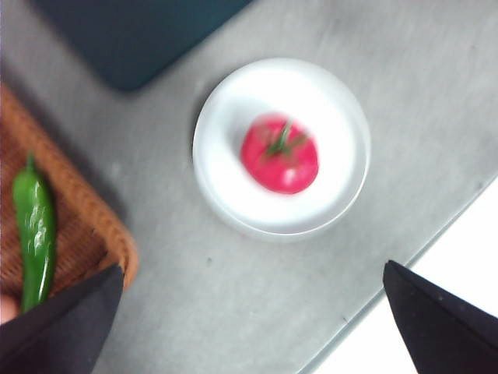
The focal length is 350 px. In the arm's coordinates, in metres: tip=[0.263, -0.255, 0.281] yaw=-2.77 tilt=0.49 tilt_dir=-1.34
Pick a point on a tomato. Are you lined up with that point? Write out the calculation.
Tomato: pixel (278, 156)
Where the gripper would land: (238, 246)
Gap right in the image ≈ 0.037 m
Gap up in the image ≈ 0.086 m
Image right, in the arm's axes = (cos(yaw), sin(yaw)) = (cos(-2.77), sin(-2.77)) = (-0.932, -0.363)
Image up, in the arm's axes = (-sin(yaw), cos(yaw)) = (0.363, -0.932)
Move = gap right × image right + gap up × image up = 0.037 × (-0.932, -0.363) + 0.086 × (0.363, -0.932) = (-0.003, -0.094) m
New position = tip + move = (0.263, -0.255) + (-0.003, -0.094) = (0.260, -0.349) m
Length of the move = √((-0.003)² + (-0.094)²) = 0.094 m
Lined up (within 0.02 m)? 0.094 ≥ 0.02, so no
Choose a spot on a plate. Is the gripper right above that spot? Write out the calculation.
Plate: pixel (296, 89)
Where the gripper would land: (238, 246)
Gap right in the image ≈ 0.063 m
Gap up in the image ≈ 0.170 m
Image right, in the arm's axes = (cos(yaw), sin(yaw)) = (cos(-2.77), sin(-2.77)) = (-0.932, -0.363)
Image up, in the arm's axes = (-sin(yaw), cos(yaw)) = (0.363, -0.932)
Move = gap right × image right + gap up × image up = 0.063 × (-0.932, -0.363) + 0.170 × (0.363, -0.932) = (0.003, -0.181) m
New position = tip + move = (0.263, -0.255) + (0.003, -0.181) = (0.266, -0.436) m
Length of the move = √(0.003² + (-0.181)²) = 0.181 m
Lined up (within 0.02 m)? 0.181 ≥ 0.02, so no
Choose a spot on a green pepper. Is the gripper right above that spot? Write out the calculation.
Green pepper: pixel (35, 210)
Where the gripper would land: (238, 246)
Gap right in the image ≈ -0.187 m
Gap up in the image ≈ 0.035 m
Image right, in the arm's axes = (cos(yaw), sin(yaw)) = (cos(-2.77), sin(-2.77)) = (-0.932, -0.363)
Image up, in the arm's axes = (-sin(yaw), cos(yaw)) = (0.363, -0.932)
Move = gap right × image right + gap up × image up = -0.187 × (-0.932, -0.363) + 0.035 × (0.363, -0.932) = (0.187, 0.035) m
New position = tip + move = (0.263, -0.255) + (0.187, 0.035) = (0.450, -0.220) m
Length of the move = √(0.187² + 0.035²) = 0.190 m
Lined up (within 0.02 m)? 0.190 ≥ 0.02, so no
